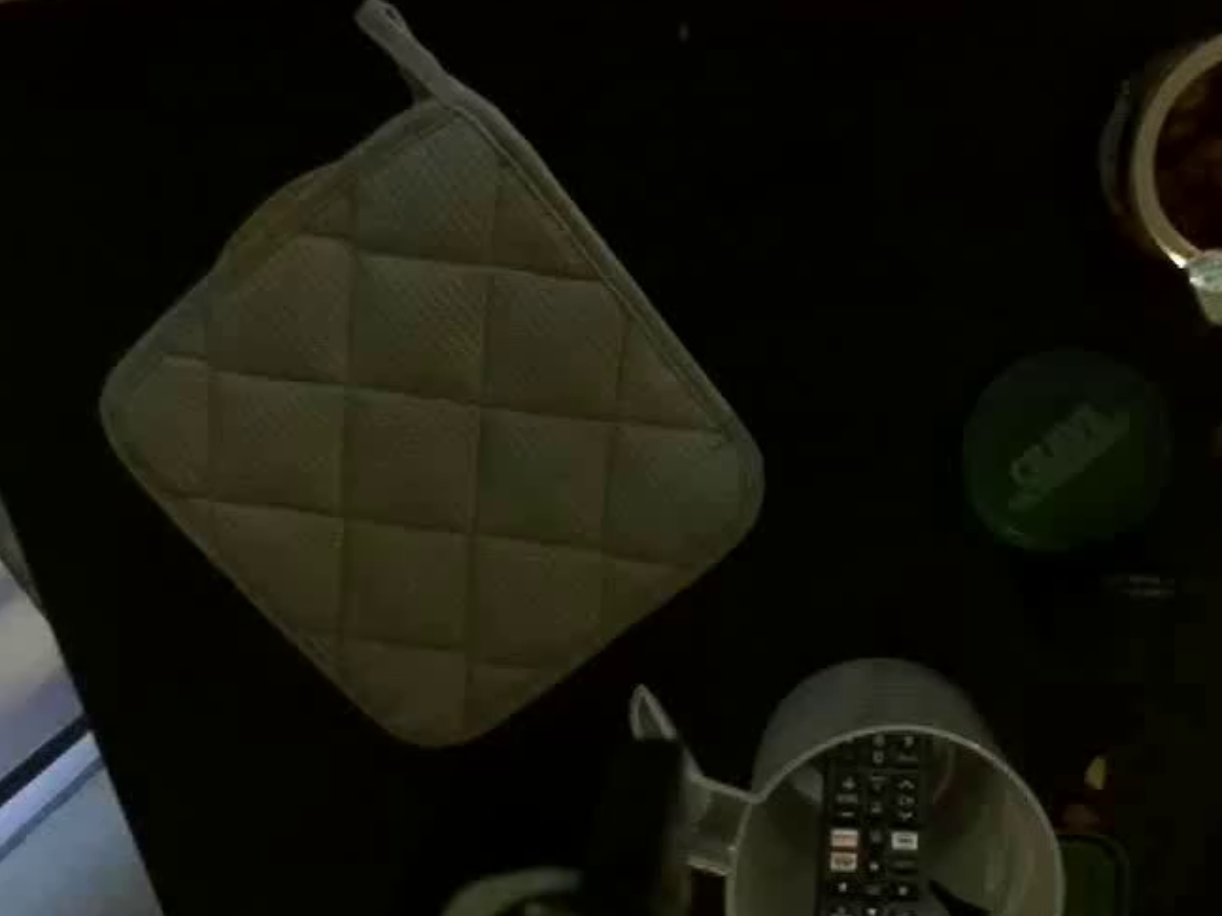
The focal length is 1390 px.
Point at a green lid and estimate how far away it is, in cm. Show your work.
Location: (1066, 452)
Edges: (960, 452), (1171, 452)
Size in the image = 1171 - 960 = 211 px
Physical size: about 8.8 cm
Depth = focal length * physical size / size in the image = 1390 * 8.8 / 211 = 58.0 cm
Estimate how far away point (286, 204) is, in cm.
53.4
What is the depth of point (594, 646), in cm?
59.7
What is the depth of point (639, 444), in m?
0.561
